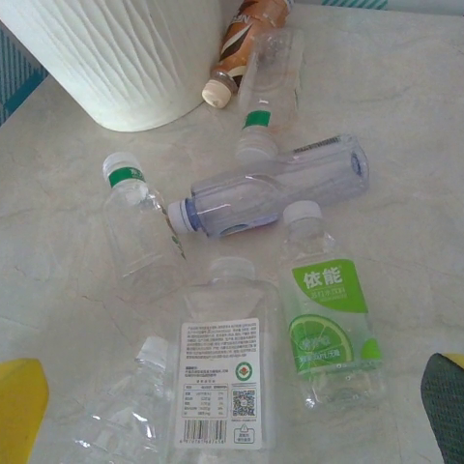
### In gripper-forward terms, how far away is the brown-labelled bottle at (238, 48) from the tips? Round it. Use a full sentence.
Ignoring sideways offset, the brown-labelled bottle at (238, 48) is ahead of the fingertips along the tool axis by 0.42 meters.

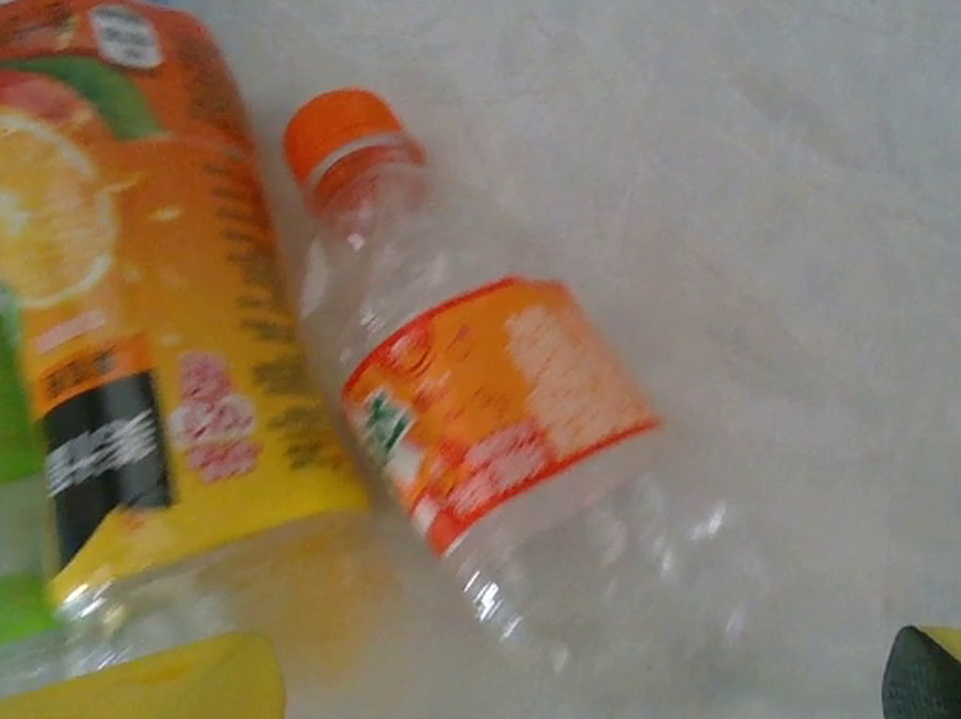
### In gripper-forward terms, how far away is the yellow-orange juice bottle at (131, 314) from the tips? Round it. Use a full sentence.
Ignoring sideways offset, the yellow-orange juice bottle at (131, 314) is ahead of the fingertips along the tool axis by 0.07 meters.

